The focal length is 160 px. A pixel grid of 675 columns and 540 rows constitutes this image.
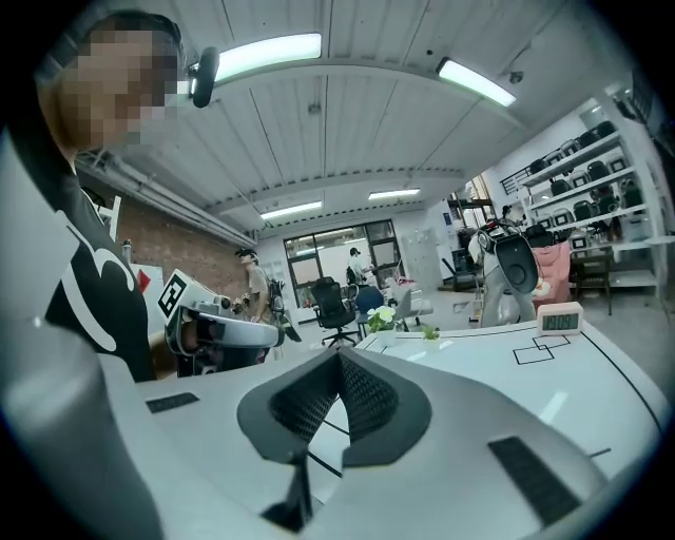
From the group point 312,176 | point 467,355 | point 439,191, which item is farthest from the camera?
point 439,191

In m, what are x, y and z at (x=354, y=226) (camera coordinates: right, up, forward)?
(0.479, 1.256, 4.491)

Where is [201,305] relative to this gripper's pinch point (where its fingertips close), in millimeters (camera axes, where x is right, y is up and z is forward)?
(-175, 5, 66)

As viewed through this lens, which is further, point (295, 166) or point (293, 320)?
point (293, 320)

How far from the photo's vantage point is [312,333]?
326.4 cm

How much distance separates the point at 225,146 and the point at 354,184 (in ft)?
7.20

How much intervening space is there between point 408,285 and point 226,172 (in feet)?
14.81

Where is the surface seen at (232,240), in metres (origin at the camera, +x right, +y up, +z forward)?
(-2.568, 0.699, 3.433)

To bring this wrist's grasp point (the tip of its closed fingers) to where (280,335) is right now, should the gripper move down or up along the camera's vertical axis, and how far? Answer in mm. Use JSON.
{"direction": "down", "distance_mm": 26}

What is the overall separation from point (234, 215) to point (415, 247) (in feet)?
15.24

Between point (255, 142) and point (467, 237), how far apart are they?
226.86 inches

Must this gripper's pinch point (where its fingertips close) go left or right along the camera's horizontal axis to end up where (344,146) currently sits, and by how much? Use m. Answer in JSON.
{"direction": "right", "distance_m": 0.095}

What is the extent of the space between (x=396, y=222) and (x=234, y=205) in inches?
162.15

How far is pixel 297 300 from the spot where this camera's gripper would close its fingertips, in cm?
442.3

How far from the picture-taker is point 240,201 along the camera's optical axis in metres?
2.46

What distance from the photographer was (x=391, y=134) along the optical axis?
6.023 feet

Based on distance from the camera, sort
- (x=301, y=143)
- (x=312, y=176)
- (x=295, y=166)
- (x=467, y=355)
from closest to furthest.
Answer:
(x=467, y=355)
(x=301, y=143)
(x=295, y=166)
(x=312, y=176)

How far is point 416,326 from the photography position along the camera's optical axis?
209.4cm

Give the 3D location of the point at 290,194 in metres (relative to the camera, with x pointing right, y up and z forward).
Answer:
(-0.859, 1.354, 2.653)

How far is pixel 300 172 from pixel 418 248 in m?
3.64

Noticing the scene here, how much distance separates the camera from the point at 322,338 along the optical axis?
294.2 cm

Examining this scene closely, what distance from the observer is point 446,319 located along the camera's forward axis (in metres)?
2.22

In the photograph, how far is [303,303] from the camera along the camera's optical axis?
432.6 centimetres

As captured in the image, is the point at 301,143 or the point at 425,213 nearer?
the point at 301,143

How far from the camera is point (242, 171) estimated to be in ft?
6.31

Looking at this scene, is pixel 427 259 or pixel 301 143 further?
pixel 427 259

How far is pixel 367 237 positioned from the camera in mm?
4511
